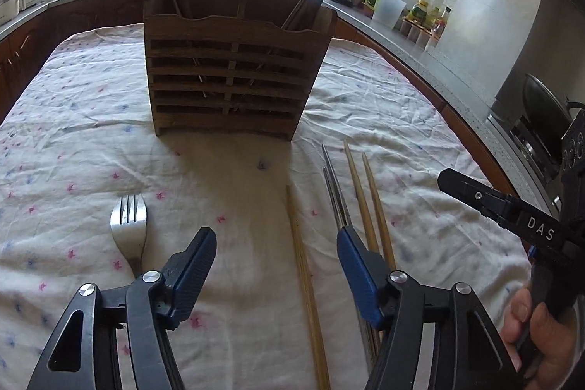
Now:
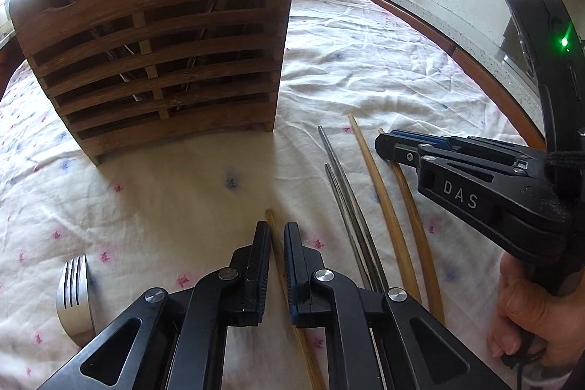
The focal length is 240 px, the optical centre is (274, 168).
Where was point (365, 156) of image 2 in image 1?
[351, 168]
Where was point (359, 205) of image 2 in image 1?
[344, 197]
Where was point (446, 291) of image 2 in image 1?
[402, 266]
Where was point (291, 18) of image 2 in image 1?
hidden
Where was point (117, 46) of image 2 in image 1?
[213, 57]
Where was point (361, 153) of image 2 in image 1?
[348, 166]
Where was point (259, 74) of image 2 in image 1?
[292, 100]
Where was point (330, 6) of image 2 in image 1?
[345, 56]
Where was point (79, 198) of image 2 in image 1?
[142, 154]
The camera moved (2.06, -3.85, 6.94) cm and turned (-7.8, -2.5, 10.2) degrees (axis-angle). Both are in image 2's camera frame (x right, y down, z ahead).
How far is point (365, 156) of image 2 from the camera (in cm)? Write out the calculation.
Match in image 1: (351, 168)
Lens distortion: small
Without the rotation = (351, 168) rotated by (7.8, 2.5, -10.2) degrees = (360, 120)
Shift in y = 120 − 156 = -36 px
Pixels from centre = 120 − 168 = -48 px
Depth = (focal length × move down − pixels from centre × move ahead) ÷ shift = (240 × (-3.85) − (-48) × 6.94) ÷ (-36) = (-924 − (-333.12)) ÷ (-36) = -590.88 ÷ (-36) = 16.4 cm
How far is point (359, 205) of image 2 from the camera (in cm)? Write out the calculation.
Match in image 1: (344, 197)
Lens distortion: small
Without the rotation = (344, 197) rotated by (7.8, 2.5, -10.2) degrees = (356, 151)
Shift in y = 151 − 205 = -54 px
Pixels from centre = 151 − 168 = -17 px
Depth = (focal length × move down − pixels from centre × move ahead) ÷ shift = (240 × (-3.85) − (-17) × 6.94) ÷ (-54) = (-924 − (-117.98)) ÷ (-54) = -806.02 ÷ (-54) = 14.9 cm
